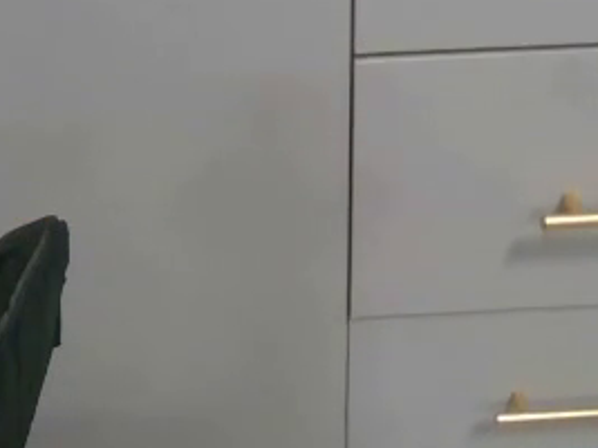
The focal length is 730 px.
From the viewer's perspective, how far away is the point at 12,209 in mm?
467

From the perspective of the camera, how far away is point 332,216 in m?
0.48

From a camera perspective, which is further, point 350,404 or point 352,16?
point 350,404

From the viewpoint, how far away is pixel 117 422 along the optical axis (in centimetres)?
60.3

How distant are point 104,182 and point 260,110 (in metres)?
0.11

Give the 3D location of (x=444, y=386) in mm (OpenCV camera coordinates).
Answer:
(118, 132, 585)

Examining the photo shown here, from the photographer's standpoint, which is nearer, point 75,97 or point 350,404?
point 75,97

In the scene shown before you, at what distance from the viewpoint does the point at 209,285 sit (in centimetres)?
51.0

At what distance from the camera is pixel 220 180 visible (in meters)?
0.46

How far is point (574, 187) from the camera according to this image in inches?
18.72

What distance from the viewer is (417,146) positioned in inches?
17.68

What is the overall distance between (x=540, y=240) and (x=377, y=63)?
0.18 meters

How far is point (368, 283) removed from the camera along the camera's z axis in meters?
0.51

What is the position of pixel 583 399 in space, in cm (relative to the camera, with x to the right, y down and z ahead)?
(23.9, 14.8, 60.6)

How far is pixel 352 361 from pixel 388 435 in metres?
0.10

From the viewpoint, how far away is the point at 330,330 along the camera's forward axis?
0.54 metres

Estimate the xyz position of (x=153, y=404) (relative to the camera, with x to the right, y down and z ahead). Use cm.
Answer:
(-11.9, 14.8, 58.9)

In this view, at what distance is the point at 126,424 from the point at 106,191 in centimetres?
23.9

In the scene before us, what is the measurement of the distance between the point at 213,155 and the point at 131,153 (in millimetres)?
50

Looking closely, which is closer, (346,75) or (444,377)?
(346,75)

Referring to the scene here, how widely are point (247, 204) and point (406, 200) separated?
102 mm
